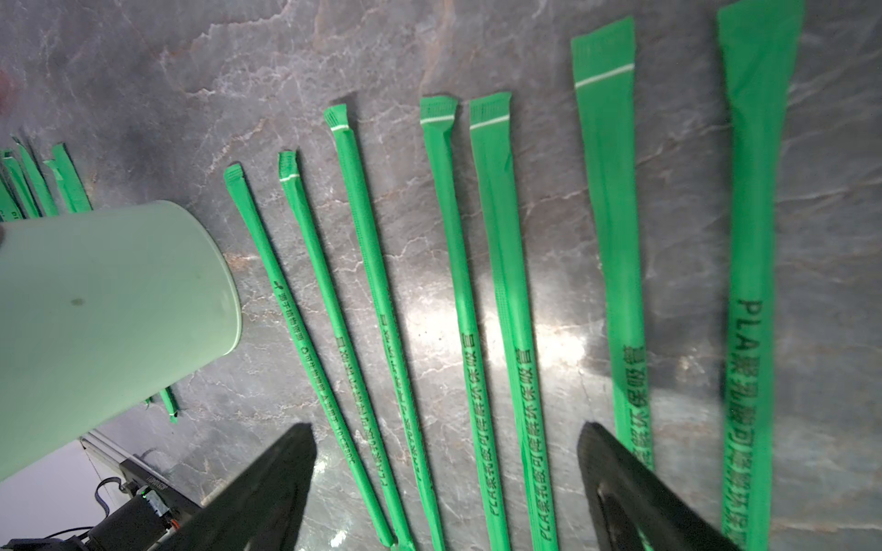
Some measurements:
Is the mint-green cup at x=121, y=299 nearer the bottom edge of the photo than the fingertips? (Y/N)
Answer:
N.
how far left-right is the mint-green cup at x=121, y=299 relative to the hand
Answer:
Looks like 0.155 m left.
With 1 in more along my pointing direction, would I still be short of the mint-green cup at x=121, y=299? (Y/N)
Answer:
Y.
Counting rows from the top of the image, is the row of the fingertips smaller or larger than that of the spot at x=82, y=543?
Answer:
The row number is smaller for the fingertips.
